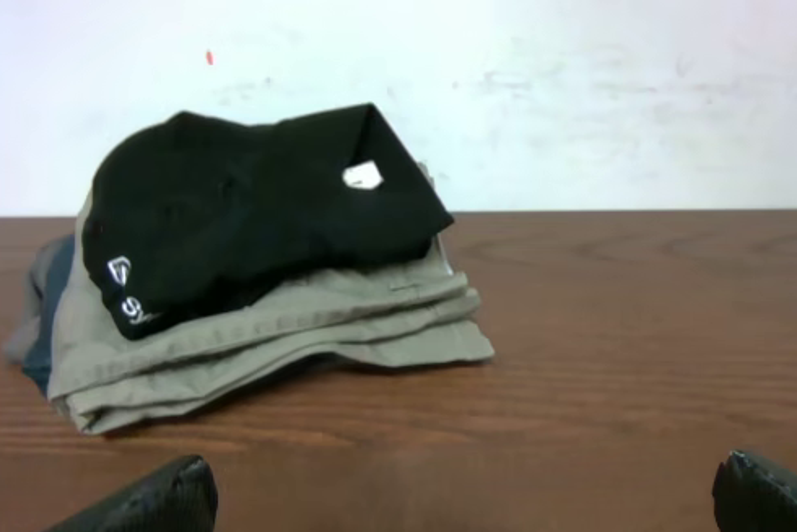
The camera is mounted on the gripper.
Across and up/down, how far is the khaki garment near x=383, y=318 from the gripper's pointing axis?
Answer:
5.7 cm to the left; 9.9 cm down.
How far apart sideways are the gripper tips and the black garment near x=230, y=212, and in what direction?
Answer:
15.0 cm to the left.
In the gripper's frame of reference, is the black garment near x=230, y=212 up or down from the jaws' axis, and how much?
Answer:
2.8 cm down.
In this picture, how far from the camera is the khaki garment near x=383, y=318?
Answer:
Approx. 35.6 cm.
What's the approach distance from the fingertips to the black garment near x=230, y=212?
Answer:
Approx. 25.1 cm.
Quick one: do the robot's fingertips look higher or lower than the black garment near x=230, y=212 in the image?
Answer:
Lower.
